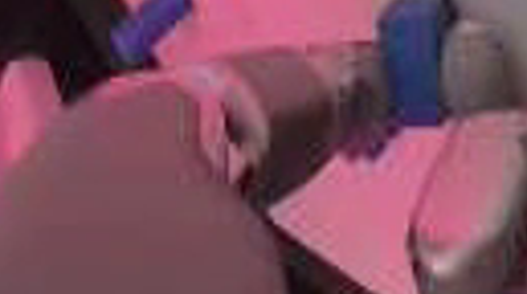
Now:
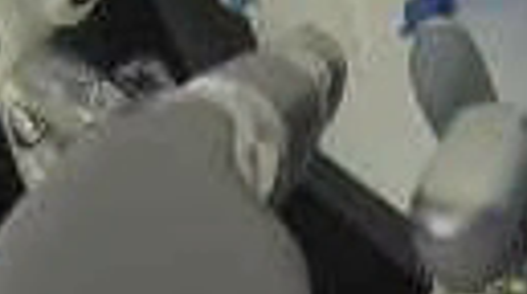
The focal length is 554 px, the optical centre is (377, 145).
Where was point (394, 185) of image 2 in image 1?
[373, 267]
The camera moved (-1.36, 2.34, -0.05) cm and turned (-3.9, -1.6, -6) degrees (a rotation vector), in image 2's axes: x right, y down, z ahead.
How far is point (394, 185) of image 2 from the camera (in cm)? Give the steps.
Match in image 1: (373, 267)
Lens distortion: too large to triangulate
Depth by eye ≈ 34.6 cm
